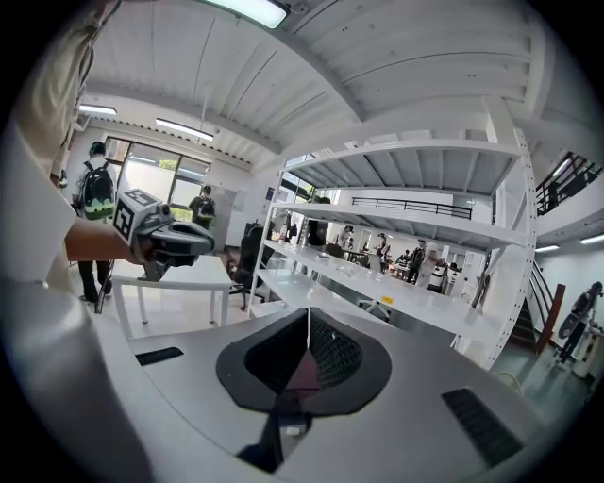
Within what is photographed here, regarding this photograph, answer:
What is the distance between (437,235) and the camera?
0.818m

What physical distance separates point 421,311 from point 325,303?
34.66 inches

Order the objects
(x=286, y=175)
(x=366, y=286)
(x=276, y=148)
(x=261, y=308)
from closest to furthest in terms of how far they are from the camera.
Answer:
(x=366, y=286) < (x=261, y=308) < (x=276, y=148) < (x=286, y=175)

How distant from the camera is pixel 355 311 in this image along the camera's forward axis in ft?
3.957

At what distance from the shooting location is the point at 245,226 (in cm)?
431.0

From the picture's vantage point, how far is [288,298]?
1.190 m

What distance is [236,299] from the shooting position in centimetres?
191.1

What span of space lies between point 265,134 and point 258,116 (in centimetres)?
52.0

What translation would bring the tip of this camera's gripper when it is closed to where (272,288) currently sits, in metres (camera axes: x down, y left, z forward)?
(0.398, 0.340, 1.232)

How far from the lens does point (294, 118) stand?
1.825 meters

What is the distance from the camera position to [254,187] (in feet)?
14.644

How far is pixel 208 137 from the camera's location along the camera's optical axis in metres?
2.009

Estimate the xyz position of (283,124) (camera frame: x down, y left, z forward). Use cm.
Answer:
(-201.8, 41.2, 201.1)

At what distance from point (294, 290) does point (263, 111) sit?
265.0 cm

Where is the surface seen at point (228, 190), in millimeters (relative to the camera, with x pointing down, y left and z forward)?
(-1494, 2259, 3655)

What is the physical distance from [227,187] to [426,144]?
4736mm

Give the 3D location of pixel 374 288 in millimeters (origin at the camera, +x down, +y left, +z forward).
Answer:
(240, -345, 685)

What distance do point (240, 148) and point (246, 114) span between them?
5.040 feet

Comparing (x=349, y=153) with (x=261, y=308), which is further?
(x=261, y=308)

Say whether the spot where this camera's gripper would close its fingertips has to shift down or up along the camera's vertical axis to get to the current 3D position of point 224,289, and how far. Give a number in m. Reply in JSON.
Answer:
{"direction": "down", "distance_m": 0.273}

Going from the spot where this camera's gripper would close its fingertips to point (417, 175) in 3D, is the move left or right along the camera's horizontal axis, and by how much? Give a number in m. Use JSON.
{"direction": "right", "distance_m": 0.860}

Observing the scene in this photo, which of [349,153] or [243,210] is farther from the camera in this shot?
[243,210]

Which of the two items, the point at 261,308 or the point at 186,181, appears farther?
the point at 186,181

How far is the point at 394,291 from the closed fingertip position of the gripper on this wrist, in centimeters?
78.2

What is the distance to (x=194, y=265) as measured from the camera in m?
0.970

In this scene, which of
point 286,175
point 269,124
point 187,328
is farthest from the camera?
point 286,175

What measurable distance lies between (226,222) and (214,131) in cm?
240.8
